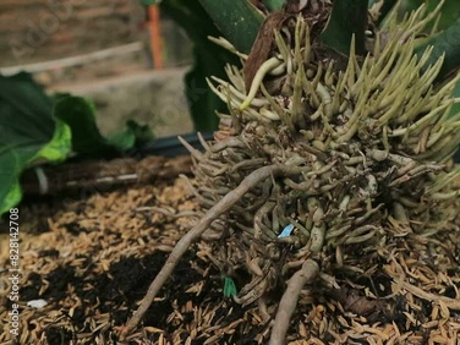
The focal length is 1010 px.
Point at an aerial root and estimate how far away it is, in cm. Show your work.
Position in the image: (204, 231)
Edges: (121, 337), (295, 160)
Span in pixels = √((295 - 121)² + (337 - 160)²) = 248 px
Real span ≈ 12.8 cm
Distance = focal length × real span / span in pixels = 1010 × 12.8 / 248 = 52.1 cm
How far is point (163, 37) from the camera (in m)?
1.39
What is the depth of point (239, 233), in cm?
55.2
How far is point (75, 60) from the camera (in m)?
1.30
